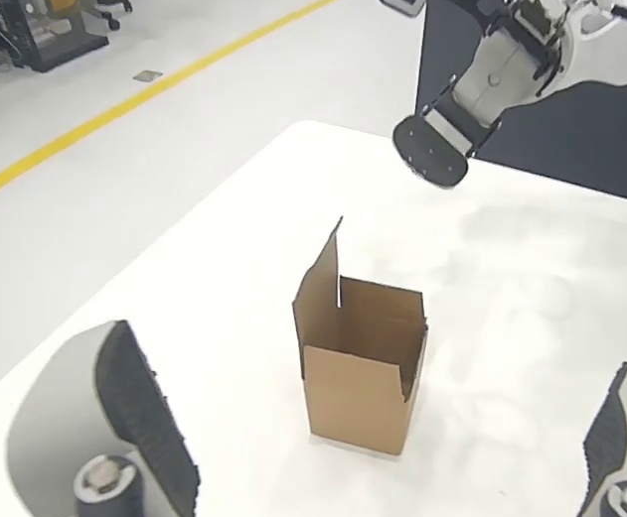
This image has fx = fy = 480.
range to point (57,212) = 1812 mm
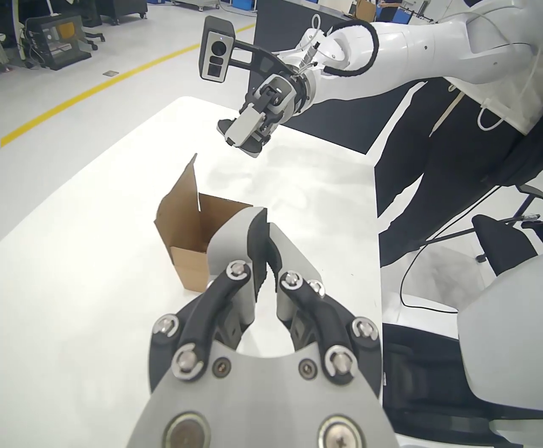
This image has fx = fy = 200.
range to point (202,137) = 491 mm
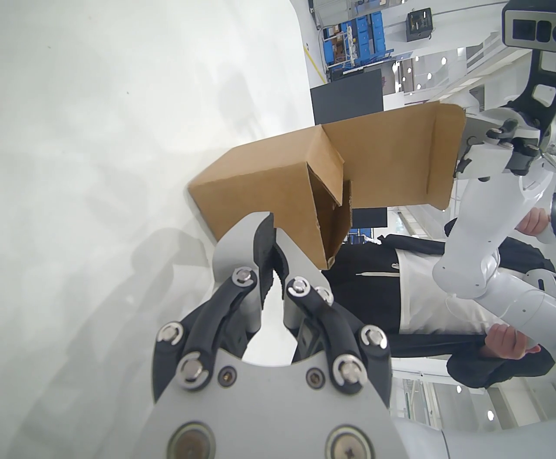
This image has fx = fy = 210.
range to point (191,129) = 157 mm
